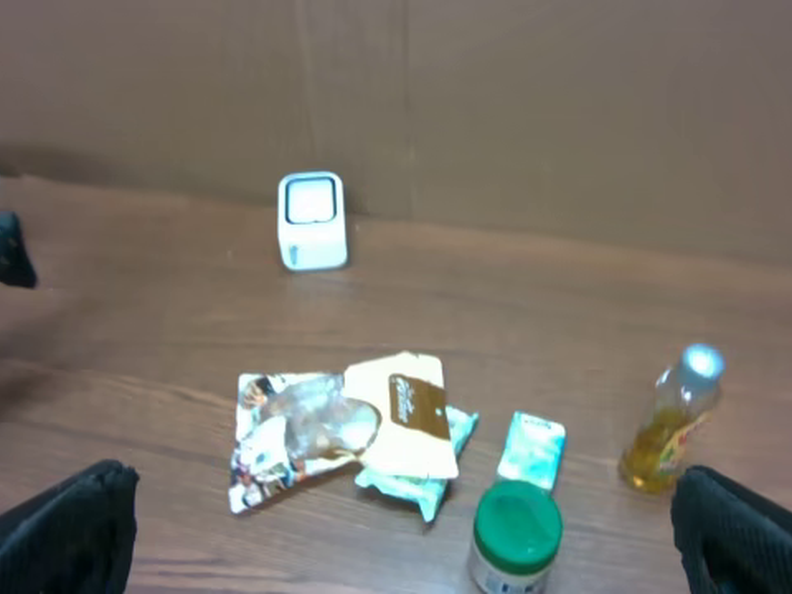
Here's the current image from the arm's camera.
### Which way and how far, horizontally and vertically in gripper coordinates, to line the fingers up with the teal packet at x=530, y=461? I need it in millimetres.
right 103 millimetres, down 277 millimetres

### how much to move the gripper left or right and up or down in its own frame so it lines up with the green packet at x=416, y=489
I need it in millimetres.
left 3 millimetres, down 283 millimetres

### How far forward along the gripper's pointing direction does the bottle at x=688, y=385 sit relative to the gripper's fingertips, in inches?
10.9 inches

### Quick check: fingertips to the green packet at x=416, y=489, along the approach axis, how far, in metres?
0.288 metres

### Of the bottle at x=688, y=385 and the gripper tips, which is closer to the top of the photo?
the bottle at x=688, y=385

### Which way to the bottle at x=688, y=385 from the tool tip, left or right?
right

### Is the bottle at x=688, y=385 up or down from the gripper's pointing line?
down

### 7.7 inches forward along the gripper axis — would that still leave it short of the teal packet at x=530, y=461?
yes

